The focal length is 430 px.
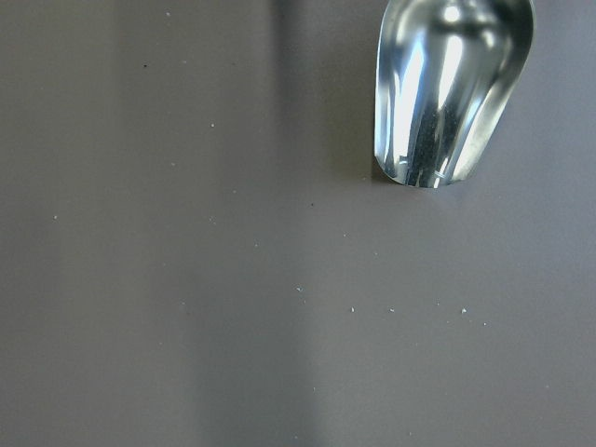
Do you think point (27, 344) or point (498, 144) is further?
point (27, 344)

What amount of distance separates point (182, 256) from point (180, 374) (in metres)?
0.091

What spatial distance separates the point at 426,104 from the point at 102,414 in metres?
0.336

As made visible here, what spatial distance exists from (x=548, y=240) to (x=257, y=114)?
0.231 meters

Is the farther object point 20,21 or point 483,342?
point 20,21

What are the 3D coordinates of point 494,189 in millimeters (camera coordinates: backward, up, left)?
(-310, 24, -140)

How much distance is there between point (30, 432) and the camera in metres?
0.339

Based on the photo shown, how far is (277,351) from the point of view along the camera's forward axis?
0.323m

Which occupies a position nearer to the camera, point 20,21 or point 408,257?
point 408,257

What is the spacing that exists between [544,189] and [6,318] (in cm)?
42.1

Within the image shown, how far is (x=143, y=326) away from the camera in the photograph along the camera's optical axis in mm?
332

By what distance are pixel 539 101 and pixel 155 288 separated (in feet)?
1.032

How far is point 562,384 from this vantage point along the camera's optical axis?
12.07 inches

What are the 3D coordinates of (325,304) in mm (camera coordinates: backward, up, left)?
(-320, -61, -20)

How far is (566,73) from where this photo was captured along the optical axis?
0.306m

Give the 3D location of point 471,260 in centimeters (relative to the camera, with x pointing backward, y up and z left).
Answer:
(-31.2, -2.8, -12.5)

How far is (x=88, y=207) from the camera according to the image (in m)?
0.335

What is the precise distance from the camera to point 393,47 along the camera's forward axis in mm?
289

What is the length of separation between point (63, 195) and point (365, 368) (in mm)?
267

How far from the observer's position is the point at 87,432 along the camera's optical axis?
336mm

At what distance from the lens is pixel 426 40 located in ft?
0.951
